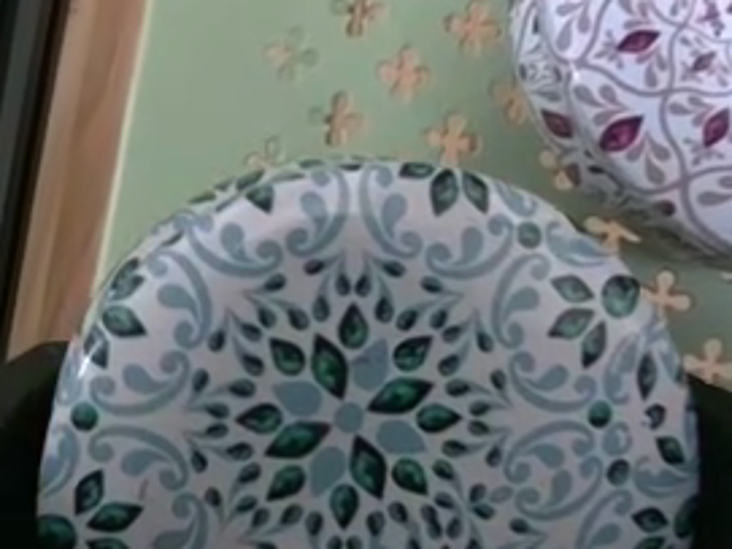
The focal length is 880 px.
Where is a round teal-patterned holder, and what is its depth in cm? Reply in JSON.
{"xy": [368, 469], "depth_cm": 8.3}
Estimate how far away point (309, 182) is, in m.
0.081
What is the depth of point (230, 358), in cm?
8.1
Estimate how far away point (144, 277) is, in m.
0.081
